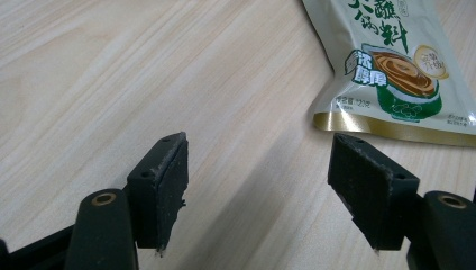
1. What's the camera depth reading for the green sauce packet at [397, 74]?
About 149 mm
